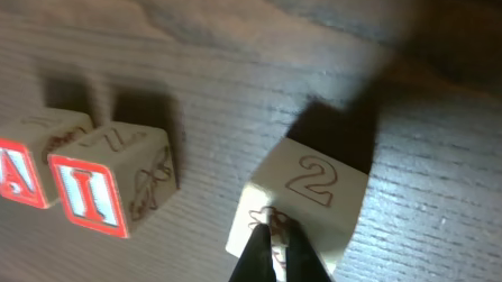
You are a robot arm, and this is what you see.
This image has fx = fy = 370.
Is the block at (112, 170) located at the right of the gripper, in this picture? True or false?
False.
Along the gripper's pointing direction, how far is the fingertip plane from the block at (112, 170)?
2.8 cm.
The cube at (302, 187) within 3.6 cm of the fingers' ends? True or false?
True.
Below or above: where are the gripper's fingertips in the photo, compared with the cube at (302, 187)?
Below.
